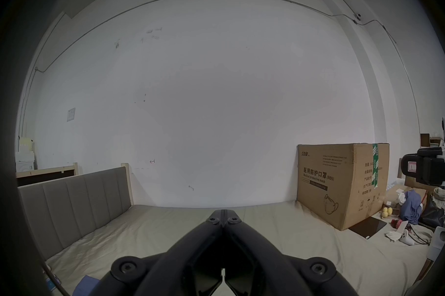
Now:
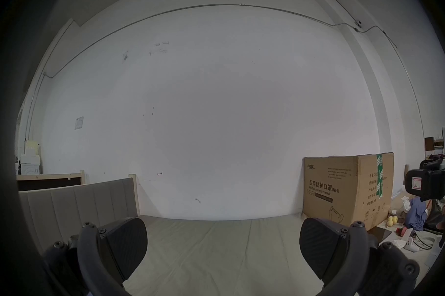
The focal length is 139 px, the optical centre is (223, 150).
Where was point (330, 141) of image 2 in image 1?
[324, 129]
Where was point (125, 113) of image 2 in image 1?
[117, 101]
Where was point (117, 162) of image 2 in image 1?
[109, 151]
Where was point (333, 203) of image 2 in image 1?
[328, 191]
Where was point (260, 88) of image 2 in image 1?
[254, 73]
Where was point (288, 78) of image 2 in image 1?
[283, 65]
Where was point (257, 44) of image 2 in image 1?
[252, 30]
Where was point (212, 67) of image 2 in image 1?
[206, 52]
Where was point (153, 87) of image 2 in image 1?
[144, 73]
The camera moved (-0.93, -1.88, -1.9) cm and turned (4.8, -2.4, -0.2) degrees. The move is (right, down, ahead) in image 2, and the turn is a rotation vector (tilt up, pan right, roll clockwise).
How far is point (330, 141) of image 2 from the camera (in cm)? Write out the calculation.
Same point in image 1: (324, 129)
Lens distortion: too large to triangulate
Depth ~ 109.5 cm
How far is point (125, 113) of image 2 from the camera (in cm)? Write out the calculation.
Same point in image 1: (117, 101)
Lens distortion: too large to triangulate
Depth ~ 116.0 cm
